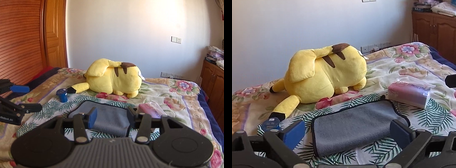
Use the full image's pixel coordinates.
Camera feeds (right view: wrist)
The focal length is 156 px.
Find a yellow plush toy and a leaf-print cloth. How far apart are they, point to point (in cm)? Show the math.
Yellow plush toy: pixel (326, 74), depth ≈ 67.1 cm
Leaf-print cloth: pixel (430, 119), depth ≈ 46.7 cm
Gap in the image plane ≈ 40.7 cm
Depth gap = 67.1 - 46.7 = 20.4 cm
Distance = √(gap in the image plane² + depth gap²) = √(40.7² + 20.4²) = 45.5 cm
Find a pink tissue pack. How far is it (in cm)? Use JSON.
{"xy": [410, 94], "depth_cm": 52.8}
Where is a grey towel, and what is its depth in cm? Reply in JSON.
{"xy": [353, 125], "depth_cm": 48.8}
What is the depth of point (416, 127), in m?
0.450
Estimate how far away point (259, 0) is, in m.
1.221
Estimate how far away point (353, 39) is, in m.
1.716
